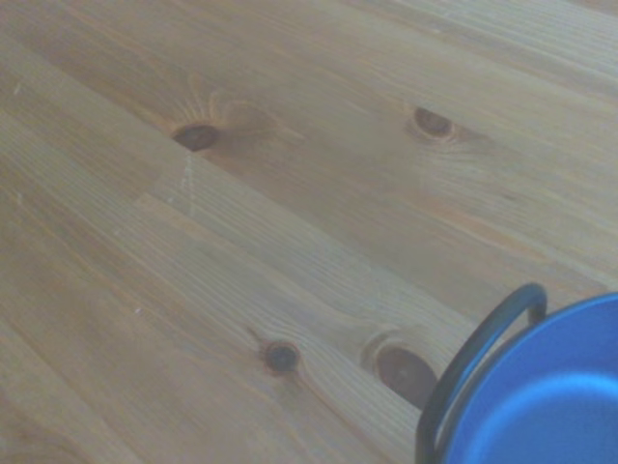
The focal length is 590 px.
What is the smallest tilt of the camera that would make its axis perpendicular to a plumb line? 58 deg.
